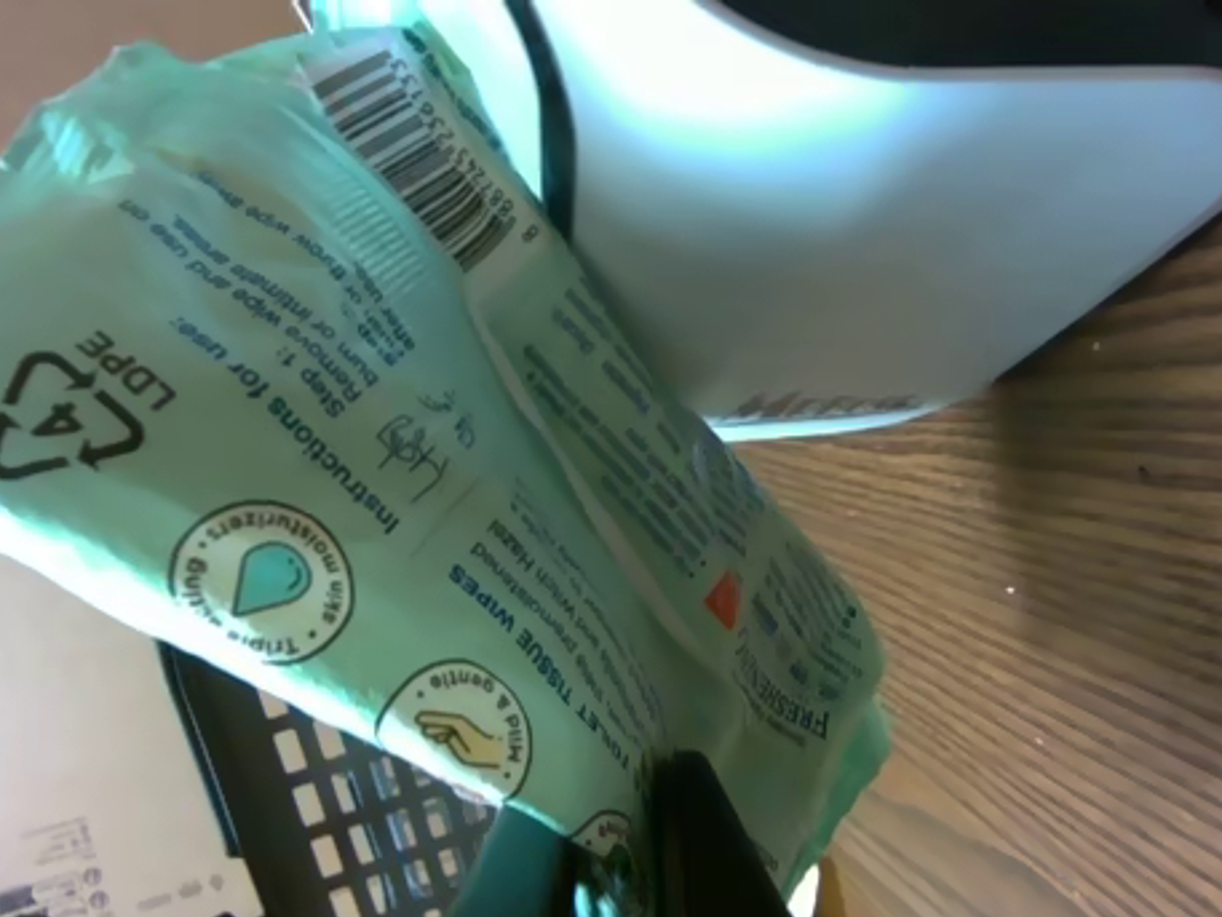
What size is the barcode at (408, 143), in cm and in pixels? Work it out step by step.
Physical size ≈ 2.1 cm
Edges: (349, 65), (491, 253)
Size in the image = √((491 − 349)² + (253 − 65)²) = 236 px
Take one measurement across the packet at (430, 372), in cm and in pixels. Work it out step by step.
Physical size ≈ 4.9 cm
Edges: (268, 691), (523, 191)
Size in the image = √((523 − 268)² + (691 − 191)²) = 561 px
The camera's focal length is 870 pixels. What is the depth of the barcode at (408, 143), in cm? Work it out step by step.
Distance from the camera = focal length × physical size ÷ size in the image = 870 × 2.1 ÷ 236 = 7.7 cm
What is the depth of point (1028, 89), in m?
0.071
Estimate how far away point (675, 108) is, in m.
0.072
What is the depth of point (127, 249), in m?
0.066
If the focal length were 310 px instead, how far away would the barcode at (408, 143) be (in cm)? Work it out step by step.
Distance from the camera = focal length × physical size ÷ size in the image = 310 × 2.1 ÷ 236 = 2.8 cm
